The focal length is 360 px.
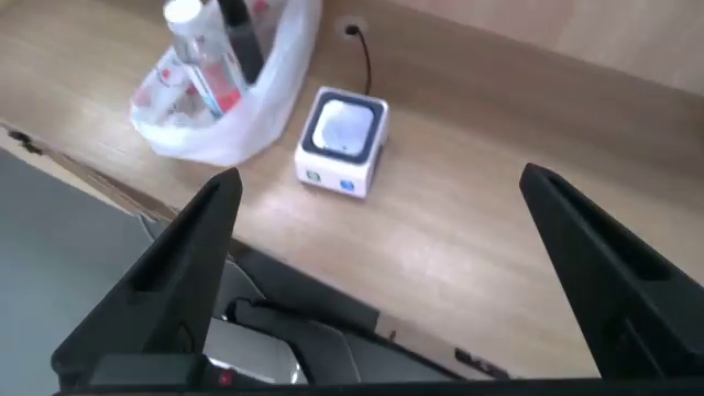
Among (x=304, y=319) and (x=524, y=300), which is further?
(x=304, y=319)

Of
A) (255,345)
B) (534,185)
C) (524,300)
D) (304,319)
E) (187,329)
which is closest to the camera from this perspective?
(187,329)

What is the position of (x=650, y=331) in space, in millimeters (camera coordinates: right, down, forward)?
(59, 27, 72)

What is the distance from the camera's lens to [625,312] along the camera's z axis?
0.078 metres

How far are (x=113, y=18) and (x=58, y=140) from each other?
260 millimetres

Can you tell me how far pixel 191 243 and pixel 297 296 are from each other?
3.508ft

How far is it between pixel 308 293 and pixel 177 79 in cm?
78.3

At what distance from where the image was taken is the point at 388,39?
0.597 meters

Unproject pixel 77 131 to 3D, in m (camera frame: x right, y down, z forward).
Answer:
(-0.402, -0.096, 0.520)

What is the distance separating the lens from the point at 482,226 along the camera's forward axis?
45.1 centimetres

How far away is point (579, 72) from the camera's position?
0.559 meters

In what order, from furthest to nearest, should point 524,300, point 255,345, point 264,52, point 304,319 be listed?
point 304,319 → point 255,345 → point 264,52 → point 524,300

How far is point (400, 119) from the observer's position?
1.714ft

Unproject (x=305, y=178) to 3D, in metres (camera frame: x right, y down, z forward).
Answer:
(-0.061, -0.024, 0.467)

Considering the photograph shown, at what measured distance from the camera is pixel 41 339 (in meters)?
1.075

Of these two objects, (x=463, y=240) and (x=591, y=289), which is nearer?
(x=591, y=289)

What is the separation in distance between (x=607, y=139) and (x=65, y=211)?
1.599 meters

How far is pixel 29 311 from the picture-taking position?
3.652 ft

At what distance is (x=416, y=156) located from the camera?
494 millimetres

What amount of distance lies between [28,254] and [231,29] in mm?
1260

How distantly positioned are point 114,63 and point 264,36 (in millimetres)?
250

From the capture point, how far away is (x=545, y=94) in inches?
21.28
